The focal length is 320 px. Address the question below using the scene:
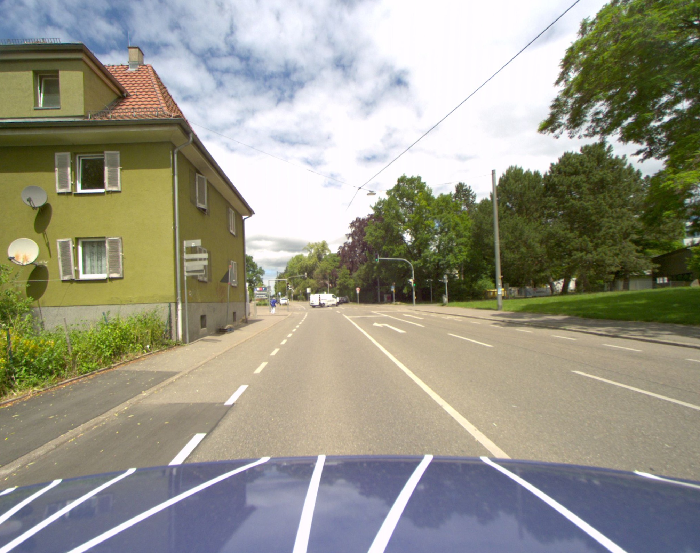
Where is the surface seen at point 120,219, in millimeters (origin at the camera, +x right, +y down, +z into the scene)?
(-7247, -1778, 9518)

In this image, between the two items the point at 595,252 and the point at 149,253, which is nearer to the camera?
the point at 149,253

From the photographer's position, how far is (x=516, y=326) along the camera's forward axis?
15.7 m

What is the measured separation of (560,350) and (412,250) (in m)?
49.2

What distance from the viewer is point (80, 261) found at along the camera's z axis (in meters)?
9.46

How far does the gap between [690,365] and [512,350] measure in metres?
3.30

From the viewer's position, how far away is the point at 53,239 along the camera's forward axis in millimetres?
9246

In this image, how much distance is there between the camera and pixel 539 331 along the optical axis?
44.3 ft

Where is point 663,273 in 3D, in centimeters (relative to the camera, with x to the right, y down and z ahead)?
(4104, -22, 4576)

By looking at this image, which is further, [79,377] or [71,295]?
[71,295]

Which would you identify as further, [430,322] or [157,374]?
[430,322]

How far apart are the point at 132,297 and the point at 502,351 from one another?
437 inches

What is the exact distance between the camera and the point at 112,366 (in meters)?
6.79

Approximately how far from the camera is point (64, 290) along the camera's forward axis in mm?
9174

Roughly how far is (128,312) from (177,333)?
1.66 metres

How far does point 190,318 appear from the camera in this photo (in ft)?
34.8

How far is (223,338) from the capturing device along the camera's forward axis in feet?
40.7

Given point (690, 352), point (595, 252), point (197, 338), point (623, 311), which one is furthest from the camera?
point (595, 252)

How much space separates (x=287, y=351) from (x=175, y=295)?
13.1 ft

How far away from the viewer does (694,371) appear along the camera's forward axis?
22.2ft

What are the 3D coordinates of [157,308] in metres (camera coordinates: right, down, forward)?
(-6.05, 1.01, 9.37)

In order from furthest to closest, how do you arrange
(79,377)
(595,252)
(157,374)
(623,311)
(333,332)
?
(595,252) → (623,311) → (333,332) → (157,374) → (79,377)

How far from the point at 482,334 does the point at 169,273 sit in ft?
37.3
